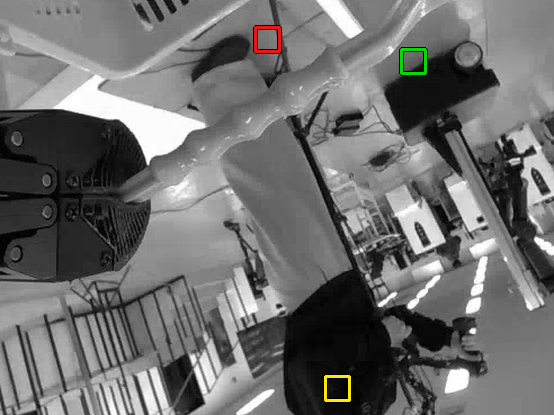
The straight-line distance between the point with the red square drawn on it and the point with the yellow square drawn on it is 1.1 meters.
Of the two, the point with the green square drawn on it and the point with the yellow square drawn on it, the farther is the point with the green square drawn on it.
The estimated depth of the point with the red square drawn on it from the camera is 1.5 meters.
